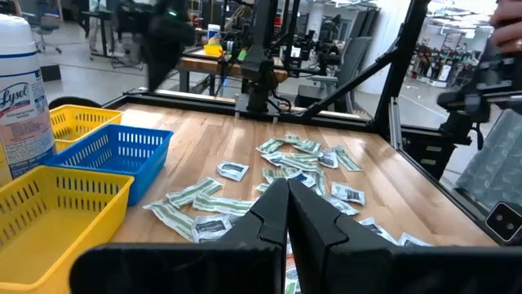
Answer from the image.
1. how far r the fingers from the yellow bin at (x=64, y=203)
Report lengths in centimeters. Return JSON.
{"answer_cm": 33.3}
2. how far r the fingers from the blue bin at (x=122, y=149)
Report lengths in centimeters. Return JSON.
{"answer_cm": 42.7}
